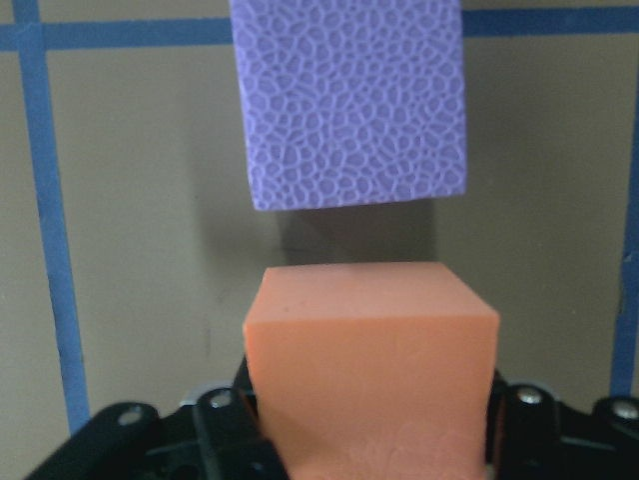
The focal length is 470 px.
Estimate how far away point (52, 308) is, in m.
0.195
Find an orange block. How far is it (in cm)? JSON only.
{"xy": [369, 360], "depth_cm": 11.8}
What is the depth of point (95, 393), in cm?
20.3
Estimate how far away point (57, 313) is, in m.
0.196
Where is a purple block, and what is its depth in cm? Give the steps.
Position in the image: (347, 101)
Endpoints: (241, 106), (464, 96)
Span in the image = sqrt((464 - 241)^2 + (106 - 96)^2) = 223 px
Physical span ≈ 5.8 cm
Distance = focal length * physical span / span in the image = 470 * 5.8 / 223 = 12.2 cm
